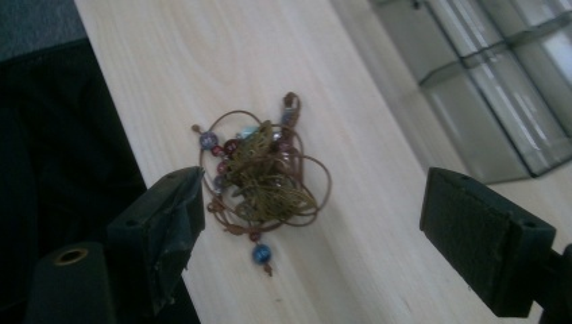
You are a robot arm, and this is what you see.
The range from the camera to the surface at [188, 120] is 0.161 m.
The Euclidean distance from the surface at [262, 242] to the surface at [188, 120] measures 0.077 m.
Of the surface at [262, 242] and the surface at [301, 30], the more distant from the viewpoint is the surface at [301, 30].
